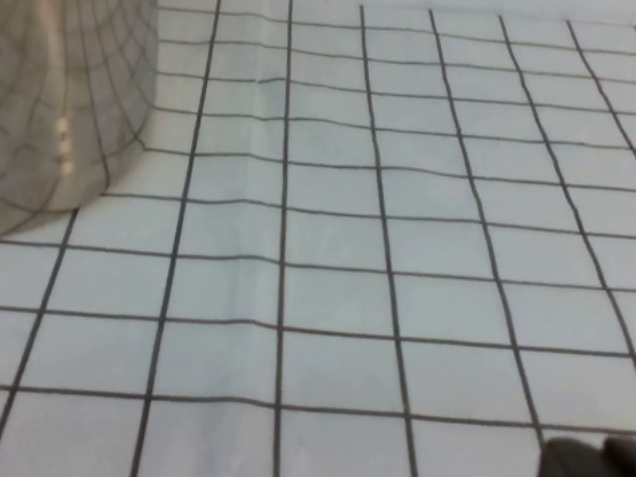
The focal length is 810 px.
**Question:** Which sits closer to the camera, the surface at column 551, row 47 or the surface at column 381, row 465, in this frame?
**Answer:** surface at column 381, row 465

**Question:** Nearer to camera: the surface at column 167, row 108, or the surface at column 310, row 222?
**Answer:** surface at column 310, row 222

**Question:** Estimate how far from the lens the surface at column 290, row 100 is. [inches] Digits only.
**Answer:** 18.1

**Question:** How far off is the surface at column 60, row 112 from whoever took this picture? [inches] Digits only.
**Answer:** 13.1

